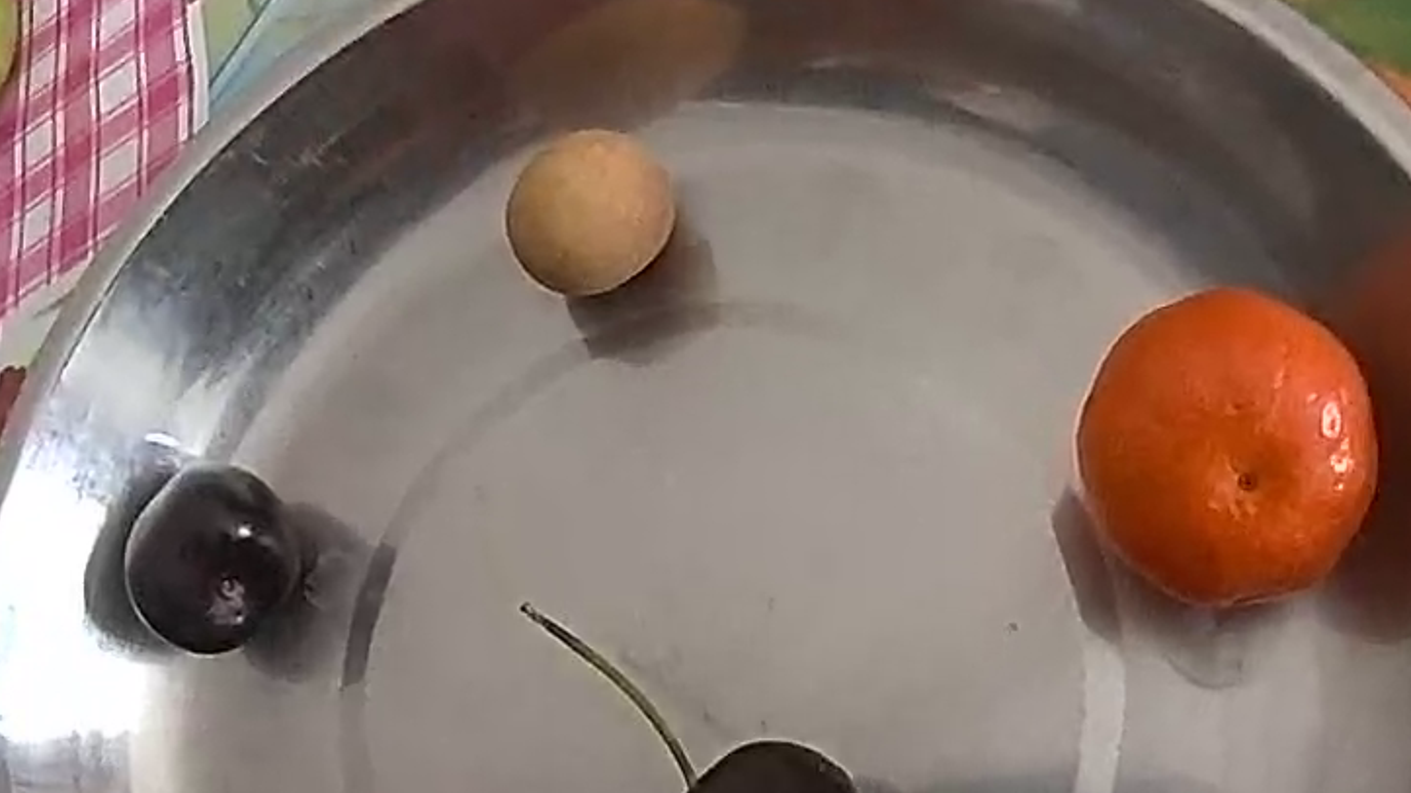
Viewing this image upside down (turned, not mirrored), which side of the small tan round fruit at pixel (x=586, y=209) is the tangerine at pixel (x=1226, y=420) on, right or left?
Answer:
Left.
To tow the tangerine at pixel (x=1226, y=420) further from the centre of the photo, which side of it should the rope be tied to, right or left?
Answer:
Right.
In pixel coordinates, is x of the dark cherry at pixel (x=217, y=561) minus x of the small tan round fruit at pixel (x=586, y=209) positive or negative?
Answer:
Negative.
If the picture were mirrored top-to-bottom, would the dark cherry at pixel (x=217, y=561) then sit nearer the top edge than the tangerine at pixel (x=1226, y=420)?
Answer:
Yes.
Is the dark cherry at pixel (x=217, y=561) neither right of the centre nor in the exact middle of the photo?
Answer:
Yes.
